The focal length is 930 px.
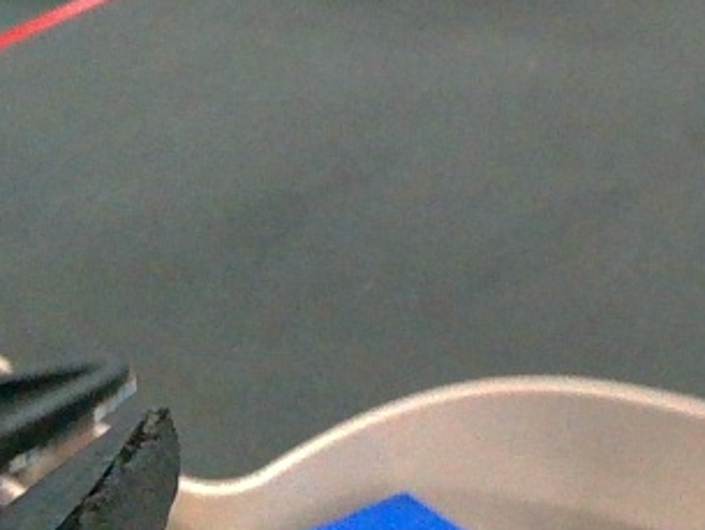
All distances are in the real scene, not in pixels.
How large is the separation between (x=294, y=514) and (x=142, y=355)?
0.404 m

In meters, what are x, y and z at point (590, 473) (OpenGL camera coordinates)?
(0.067, -0.059, -0.258)

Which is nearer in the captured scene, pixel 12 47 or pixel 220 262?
pixel 220 262

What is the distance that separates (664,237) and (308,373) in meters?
0.294

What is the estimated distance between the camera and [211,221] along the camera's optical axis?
0.773m

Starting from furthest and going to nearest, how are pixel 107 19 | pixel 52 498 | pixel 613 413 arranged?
pixel 107 19 → pixel 613 413 → pixel 52 498

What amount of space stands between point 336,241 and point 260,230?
6.8 cm

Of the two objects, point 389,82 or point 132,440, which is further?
point 389,82

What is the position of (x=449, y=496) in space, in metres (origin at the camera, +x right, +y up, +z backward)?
(0.028, -0.065, -0.262)

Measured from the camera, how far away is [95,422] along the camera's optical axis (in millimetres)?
282

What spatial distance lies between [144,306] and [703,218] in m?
0.429

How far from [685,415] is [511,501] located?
0.180ft

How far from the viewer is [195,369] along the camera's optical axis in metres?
0.616

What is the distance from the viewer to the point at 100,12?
120.1cm

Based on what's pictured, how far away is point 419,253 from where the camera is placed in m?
0.704

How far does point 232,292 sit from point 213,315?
0.089ft

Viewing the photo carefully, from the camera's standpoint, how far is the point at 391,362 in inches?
23.77

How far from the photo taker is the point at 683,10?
3.471ft

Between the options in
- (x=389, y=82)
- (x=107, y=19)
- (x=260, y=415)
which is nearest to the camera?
(x=260, y=415)

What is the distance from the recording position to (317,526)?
0.823ft

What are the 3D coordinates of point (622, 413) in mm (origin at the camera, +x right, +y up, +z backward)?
(75, -41, -252)

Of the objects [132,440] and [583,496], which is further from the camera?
[583,496]

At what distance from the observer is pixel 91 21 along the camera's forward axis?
1186mm
